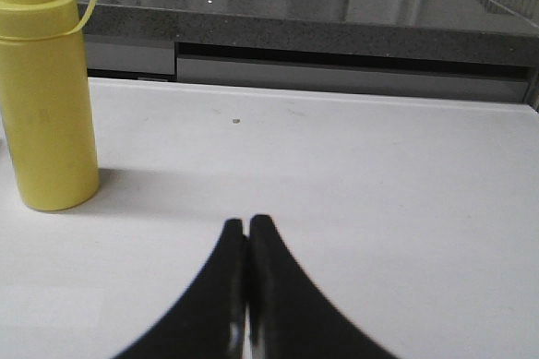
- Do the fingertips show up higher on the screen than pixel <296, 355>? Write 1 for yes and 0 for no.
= 1
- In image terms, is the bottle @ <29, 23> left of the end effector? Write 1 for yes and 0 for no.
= 1
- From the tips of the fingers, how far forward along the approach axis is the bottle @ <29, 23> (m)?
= 0.195
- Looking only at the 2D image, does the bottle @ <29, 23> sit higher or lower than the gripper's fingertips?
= higher
